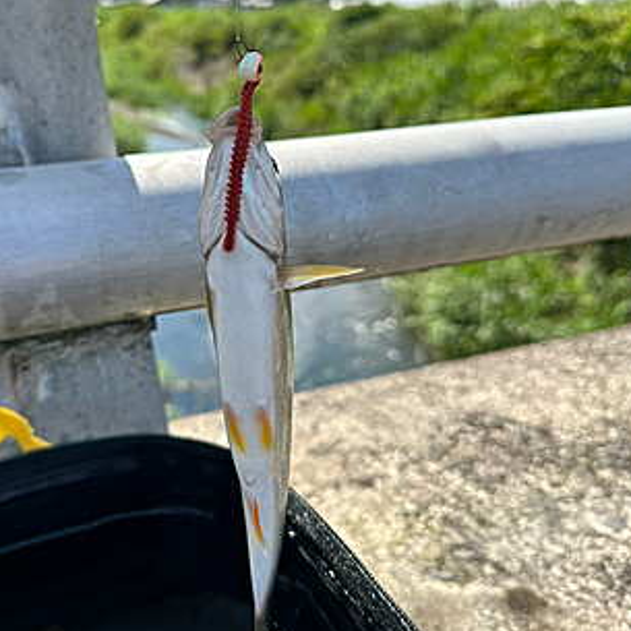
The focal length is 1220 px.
At its longest, the red lure at (238,156) measures roughly 47 mm.
A string stretched from the red lure at (238,156) to the fish at (255,338) would measure 47 mm.
